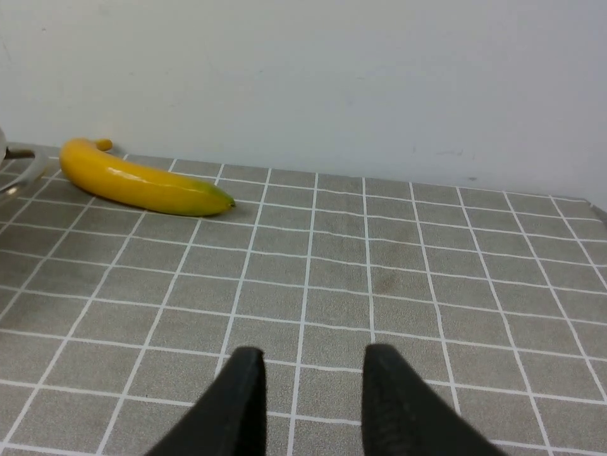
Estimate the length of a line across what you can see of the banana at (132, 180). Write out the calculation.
True span ~ 15.5 cm
Edge pixels: (61, 150), (212, 214)
Apparent span = sqrt((212 - 61)**2 + (214 - 150)**2) = 164 px
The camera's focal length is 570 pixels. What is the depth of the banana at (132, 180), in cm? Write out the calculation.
Distance = focal length * true span / apparent span = 570 * 15.5 / 164 = 53.9 cm
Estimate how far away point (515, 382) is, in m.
0.358
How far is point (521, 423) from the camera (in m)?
0.330
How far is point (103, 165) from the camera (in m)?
0.502
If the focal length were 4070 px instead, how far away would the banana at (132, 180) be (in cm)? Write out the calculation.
Distance = focal length * true span / apparent span = 4070 * 15.5 / 164 = 384.7 cm
